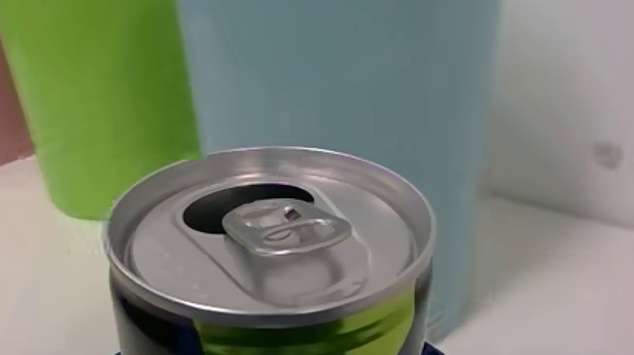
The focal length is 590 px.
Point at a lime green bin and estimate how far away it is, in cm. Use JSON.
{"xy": [89, 30], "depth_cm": 38.1}
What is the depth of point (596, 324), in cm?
30.7
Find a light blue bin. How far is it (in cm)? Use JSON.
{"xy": [390, 27], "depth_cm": 21.7}
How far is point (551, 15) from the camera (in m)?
0.361
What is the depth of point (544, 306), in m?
0.322
